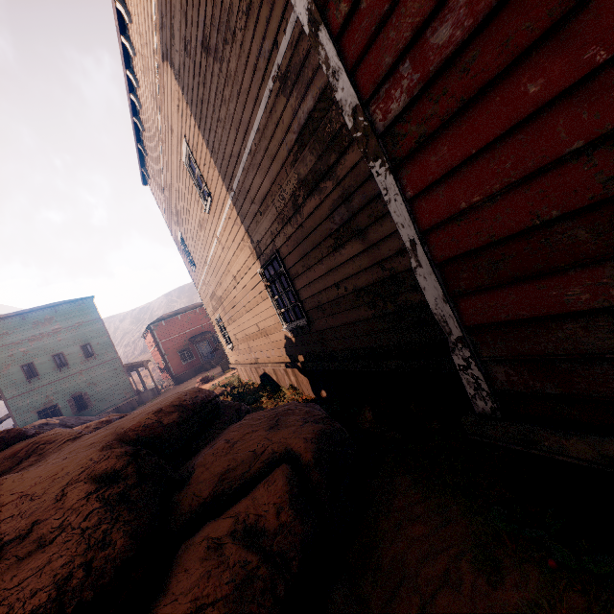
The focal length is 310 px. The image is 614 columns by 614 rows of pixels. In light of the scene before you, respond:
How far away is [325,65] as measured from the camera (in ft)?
6.50

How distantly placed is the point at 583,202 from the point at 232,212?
6.78m

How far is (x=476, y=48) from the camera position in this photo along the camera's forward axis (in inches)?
51.6

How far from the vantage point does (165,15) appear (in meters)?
5.98

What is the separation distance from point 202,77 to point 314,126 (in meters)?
3.49

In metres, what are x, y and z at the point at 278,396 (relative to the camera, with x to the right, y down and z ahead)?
(-0.83, 2.63, 9.00)

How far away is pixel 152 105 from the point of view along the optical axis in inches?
366

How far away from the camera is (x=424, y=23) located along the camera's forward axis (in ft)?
4.69

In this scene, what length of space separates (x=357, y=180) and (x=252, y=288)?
5.03 metres

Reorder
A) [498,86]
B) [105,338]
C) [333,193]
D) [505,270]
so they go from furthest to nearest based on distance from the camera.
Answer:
1. [105,338]
2. [333,193]
3. [505,270]
4. [498,86]

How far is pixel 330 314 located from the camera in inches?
200

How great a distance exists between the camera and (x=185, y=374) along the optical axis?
110 ft

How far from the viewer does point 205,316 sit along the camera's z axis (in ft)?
118

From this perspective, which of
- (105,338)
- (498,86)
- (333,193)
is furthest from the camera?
(105,338)

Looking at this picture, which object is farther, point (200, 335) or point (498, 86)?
point (200, 335)

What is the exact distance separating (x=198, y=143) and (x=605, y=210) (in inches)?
313

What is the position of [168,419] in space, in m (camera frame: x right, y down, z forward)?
(-1.89, 1.54, 4.19)

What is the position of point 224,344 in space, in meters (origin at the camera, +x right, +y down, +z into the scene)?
(-3.98, 1.84, 14.89)

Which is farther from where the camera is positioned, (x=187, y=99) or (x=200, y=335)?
(x=200, y=335)

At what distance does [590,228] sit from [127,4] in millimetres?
11164

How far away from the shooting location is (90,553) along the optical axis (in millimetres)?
2027

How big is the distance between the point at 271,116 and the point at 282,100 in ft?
1.37

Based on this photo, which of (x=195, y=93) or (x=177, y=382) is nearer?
(x=195, y=93)
